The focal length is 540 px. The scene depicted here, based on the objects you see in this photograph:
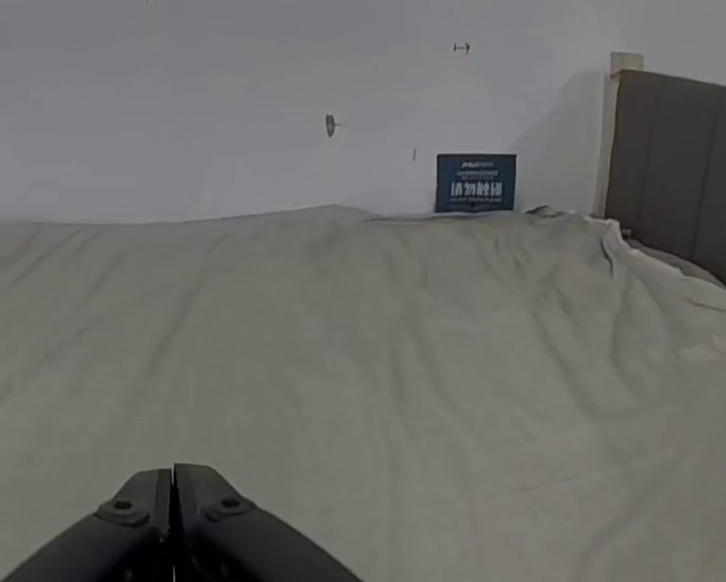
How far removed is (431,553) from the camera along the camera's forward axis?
37.5 centimetres

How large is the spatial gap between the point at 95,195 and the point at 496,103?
2.873ft

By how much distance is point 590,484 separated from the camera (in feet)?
1.425

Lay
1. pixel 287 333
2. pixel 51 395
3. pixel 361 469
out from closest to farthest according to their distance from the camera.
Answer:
pixel 361 469 → pixel 51 395 → pixel 287 333

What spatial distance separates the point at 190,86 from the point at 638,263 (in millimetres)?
872

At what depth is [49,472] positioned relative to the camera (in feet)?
1.269

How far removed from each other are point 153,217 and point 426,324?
69.1cm

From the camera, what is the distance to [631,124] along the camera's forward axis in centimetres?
94.0

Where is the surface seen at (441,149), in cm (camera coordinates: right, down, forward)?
(17.1, -28.3, 109.2)

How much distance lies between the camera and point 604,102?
1.073 m

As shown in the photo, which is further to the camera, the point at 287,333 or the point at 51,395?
the point at 287,333

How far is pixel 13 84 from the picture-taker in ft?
2.991

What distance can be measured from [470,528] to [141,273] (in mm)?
598

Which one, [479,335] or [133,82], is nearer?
[479,335]

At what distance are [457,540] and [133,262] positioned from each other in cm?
65.1

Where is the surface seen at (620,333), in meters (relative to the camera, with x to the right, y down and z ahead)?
(0.323, 0.056, 0.637)

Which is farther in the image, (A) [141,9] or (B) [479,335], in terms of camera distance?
(A) [141,9]

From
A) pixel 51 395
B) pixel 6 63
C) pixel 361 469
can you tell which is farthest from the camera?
pixel 6 63

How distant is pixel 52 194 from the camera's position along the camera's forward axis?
102.5 cm

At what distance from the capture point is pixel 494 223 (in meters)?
1.040

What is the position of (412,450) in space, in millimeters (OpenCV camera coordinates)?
(49, 139, 469)

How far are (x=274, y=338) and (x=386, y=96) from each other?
0.623m

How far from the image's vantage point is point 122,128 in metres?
0.988
